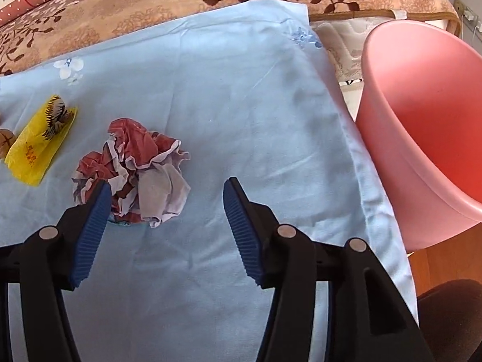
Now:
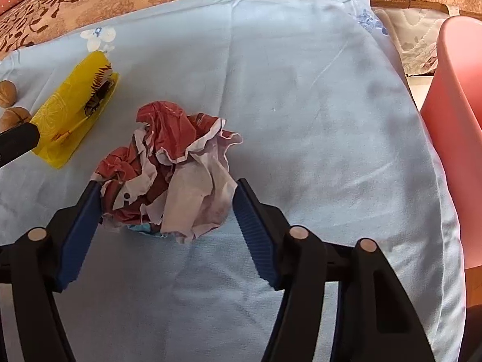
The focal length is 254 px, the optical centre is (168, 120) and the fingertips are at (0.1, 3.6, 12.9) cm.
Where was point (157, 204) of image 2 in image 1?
[128, 199]
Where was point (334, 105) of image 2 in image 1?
[262, 112]
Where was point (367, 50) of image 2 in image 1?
[295, 63]
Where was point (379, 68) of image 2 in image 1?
[304, 78]
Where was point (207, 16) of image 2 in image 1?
[160, 45]
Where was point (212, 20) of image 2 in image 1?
[163, 49]
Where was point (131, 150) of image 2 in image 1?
[104, 155]
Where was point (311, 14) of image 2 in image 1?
[248, 37]
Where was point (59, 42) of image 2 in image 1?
[35, 70]
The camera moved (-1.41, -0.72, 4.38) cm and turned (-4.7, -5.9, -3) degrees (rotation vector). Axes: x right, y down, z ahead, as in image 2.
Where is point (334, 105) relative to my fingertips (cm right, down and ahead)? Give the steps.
Match in image 1: (262, 112)
Lens distortion: too large to triangulate
Depth ~ 14.1 cm
Right of the camera ~ 11.0 cm
Down from the camera ~ -1.0 cm
Offset = (right, down, depth) - fingertips = (11.0, -1.0, 14.1) - (0.1, 3.6, 12.9) = (10.9, -4.6, 1.2) cm
Would closing now pinch that exact spot? no
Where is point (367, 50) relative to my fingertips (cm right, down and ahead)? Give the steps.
Match in image 1: (295, 63)
Lens distortion: too large to triangulate
Depth ~ 14.7 cm
Right of the camera ~ 15.6 cm
Down from the camera ~ -5.5 cm
Offset = (right, down, depth) - fingertips = (15.6, -5.5, 14.7) - (0.1, 3.6, 12.9) = (15.5, -9.1, 1.8) cm
Would closing now pinch that exact spot? no
